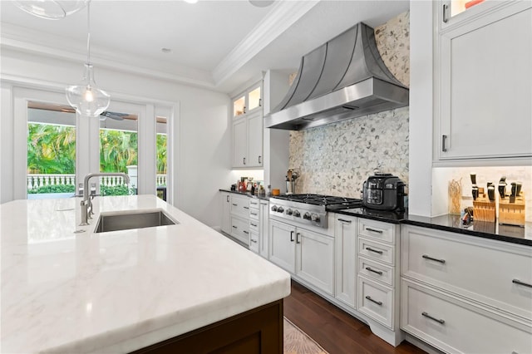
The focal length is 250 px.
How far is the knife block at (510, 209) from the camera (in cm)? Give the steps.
Endpoints: (520, 195), (520, 225)
True size ≈ 19.0 cm
Apparent size = 225 - 195 = 30 px
Depth = focal length × true size / apparent size = 250 × 19.0 / 30 = 158.3 cm
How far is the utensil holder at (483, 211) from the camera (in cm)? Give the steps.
Endpoints: (485, 196), (485, 221)
True size ≈ 17.0 cm
Apparent size = 221 - 196 = 25 px
Depth = focal length × true size / apparent size = 250 × 17.0 / 25 = 170.0 cm
